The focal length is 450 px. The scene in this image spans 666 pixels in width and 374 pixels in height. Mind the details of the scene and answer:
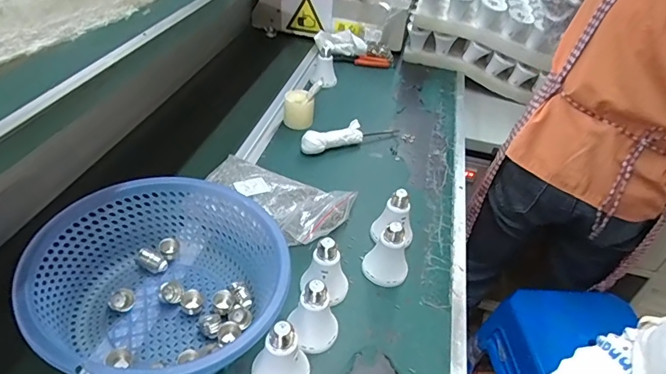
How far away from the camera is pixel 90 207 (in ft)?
1.807

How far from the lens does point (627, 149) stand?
778 mm

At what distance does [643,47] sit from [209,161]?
112.5cm

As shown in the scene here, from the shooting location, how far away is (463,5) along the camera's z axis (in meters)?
1.179

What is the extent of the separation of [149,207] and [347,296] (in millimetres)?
291

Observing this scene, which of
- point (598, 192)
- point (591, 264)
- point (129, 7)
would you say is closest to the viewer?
point (129, 7)

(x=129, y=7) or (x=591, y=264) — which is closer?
(x=129, y=7)

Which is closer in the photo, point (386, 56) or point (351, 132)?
point (351, 132)

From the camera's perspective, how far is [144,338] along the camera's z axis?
1.744 feet

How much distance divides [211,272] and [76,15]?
0.442 metres

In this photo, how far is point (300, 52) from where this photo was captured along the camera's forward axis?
52.56 inches

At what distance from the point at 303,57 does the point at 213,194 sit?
32.69 inches

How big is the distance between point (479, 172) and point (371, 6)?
1.811 feet

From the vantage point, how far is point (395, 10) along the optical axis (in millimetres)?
1236

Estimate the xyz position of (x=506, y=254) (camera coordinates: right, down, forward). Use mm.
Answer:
(395, 153, 1023)

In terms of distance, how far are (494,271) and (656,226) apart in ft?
1.122

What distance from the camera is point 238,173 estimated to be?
2.428 ft

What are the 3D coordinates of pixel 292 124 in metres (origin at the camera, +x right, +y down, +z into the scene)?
(-0.085, -0.130, 0.930)

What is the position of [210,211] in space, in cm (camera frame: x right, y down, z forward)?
(-16.9, 3.4, 61.7)

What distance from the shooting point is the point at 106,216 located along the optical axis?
1.858 feet

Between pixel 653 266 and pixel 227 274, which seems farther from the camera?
pixel 653 266

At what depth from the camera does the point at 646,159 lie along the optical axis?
774mm

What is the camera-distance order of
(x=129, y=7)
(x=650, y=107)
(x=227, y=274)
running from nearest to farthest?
(x=129, y=7) < (x=227, y=274) < (x=650, y=107)
